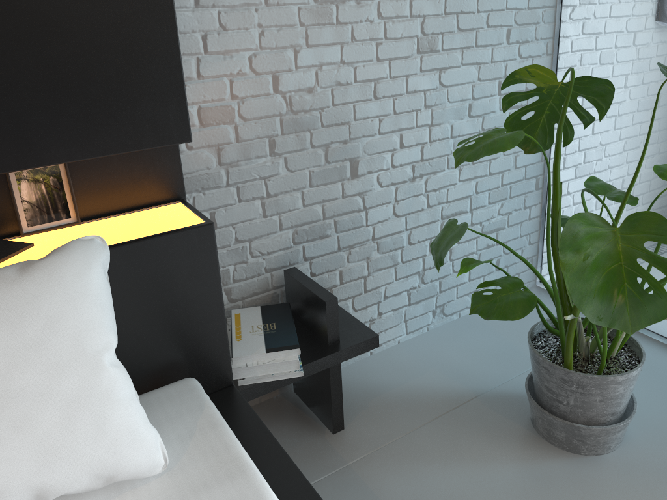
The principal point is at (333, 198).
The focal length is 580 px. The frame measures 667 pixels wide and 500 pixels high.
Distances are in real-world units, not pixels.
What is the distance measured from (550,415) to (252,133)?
115 cm

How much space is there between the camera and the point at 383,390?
6.28ft

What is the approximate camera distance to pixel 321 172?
179 centimetres

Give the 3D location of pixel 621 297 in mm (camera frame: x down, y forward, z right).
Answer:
(181, 1049, 524)

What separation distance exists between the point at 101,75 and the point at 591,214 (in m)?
1.03

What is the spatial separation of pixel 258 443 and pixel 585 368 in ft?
3.00

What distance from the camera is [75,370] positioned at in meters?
0.96

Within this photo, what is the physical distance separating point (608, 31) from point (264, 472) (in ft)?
5.93

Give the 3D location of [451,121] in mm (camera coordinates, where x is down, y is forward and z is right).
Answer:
(-272, 2026, 414)

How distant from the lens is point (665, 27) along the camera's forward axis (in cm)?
186

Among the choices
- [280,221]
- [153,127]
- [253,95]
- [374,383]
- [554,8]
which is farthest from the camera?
[554,8]

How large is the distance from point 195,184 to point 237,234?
20 cm

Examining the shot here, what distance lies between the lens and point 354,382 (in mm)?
1960

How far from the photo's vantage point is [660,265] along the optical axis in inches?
40.7

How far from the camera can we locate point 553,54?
2227 mm

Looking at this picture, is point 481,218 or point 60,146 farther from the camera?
point 481,218

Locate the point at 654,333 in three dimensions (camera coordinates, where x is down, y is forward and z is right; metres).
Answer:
(0.49, 2.12, 1.18)

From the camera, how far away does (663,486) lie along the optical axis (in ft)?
4.90

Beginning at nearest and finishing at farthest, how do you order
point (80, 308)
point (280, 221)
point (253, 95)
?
1. point (80, 308)
2. point (253, 95)
3. point (280, 221)

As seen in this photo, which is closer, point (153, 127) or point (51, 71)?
point (51, 71)

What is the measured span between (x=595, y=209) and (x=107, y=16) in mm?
1852

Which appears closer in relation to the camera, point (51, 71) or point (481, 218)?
point (51, 71)

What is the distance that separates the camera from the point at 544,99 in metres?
1.64
